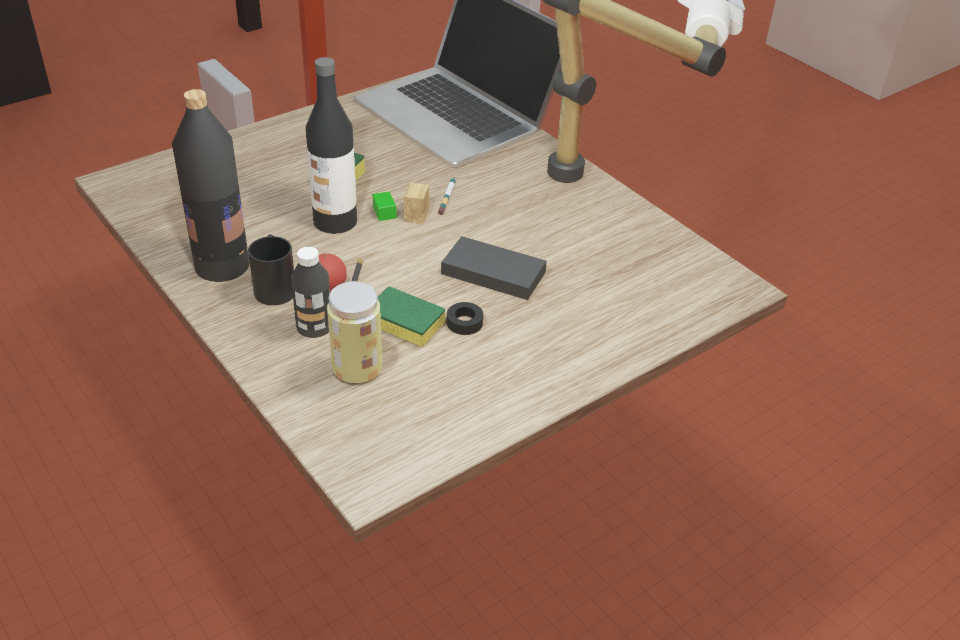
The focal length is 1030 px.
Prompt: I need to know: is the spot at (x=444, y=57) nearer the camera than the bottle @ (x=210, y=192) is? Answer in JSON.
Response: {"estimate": false}

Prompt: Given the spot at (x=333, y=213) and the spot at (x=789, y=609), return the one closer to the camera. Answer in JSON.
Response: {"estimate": "spot at (x=333, y=213)"}

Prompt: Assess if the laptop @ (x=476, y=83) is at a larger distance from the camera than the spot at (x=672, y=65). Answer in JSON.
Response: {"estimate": false}

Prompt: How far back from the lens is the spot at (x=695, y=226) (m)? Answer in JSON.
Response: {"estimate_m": 3.28}

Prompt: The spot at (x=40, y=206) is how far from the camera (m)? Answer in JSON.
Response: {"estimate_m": 3.23}

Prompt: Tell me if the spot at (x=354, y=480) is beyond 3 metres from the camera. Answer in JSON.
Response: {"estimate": false}

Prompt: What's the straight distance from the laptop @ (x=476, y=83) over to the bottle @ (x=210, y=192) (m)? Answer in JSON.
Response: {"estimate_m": 0.77}

